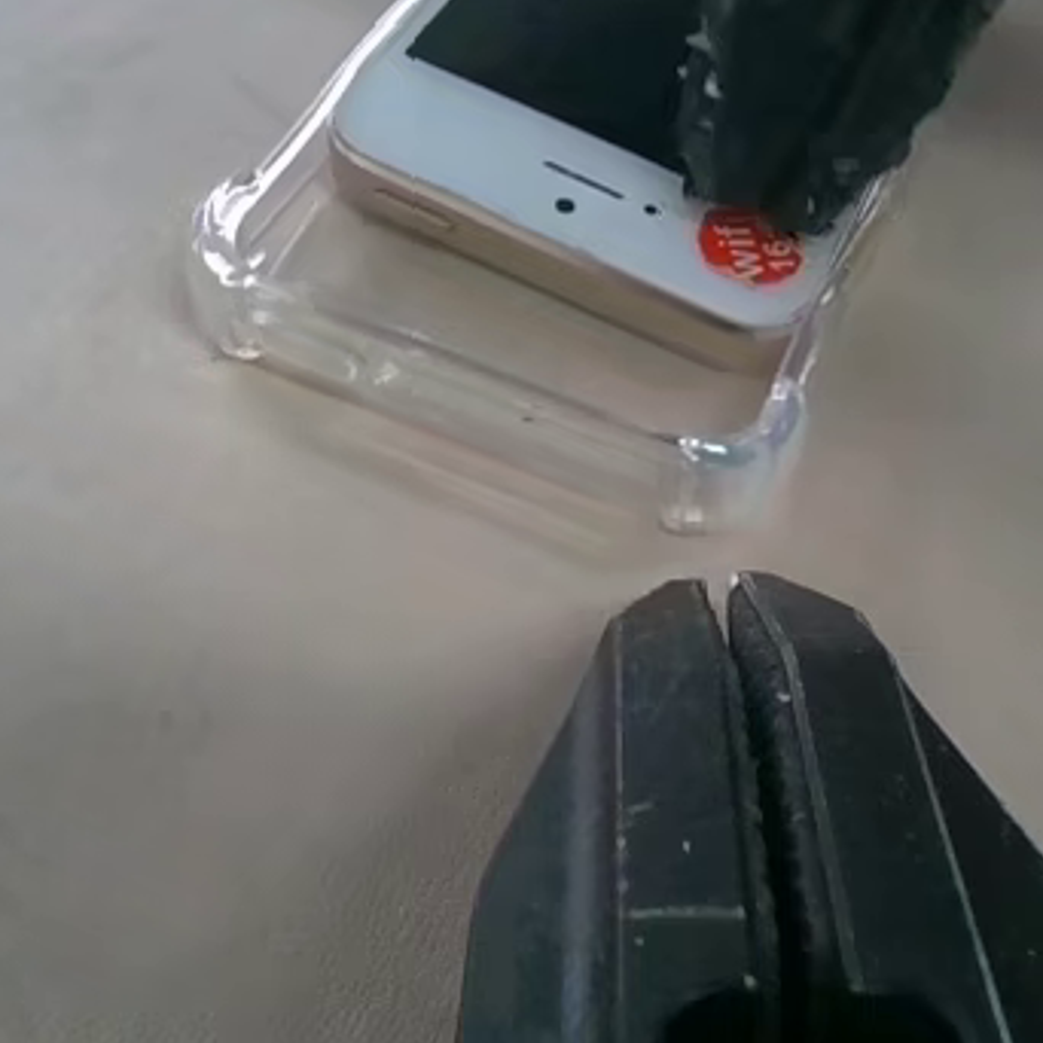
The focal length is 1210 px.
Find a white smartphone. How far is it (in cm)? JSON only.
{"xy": [553, 120], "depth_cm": 12.2}
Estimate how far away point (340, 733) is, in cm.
9.8
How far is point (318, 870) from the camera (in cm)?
9.1
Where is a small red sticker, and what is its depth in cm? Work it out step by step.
Pixel: (754, 248)
Endpoints: (700, 230), (796, 269)
Apparent size = sqrt((796 - 700)^2 + (269 - 230)^2) = 104 px
Real size ≈ 1.0 cm
Distance = focal length * real size / apparent size = 1210 * 1.0 / 104 = 11.6 cm
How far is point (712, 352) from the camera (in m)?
0.113
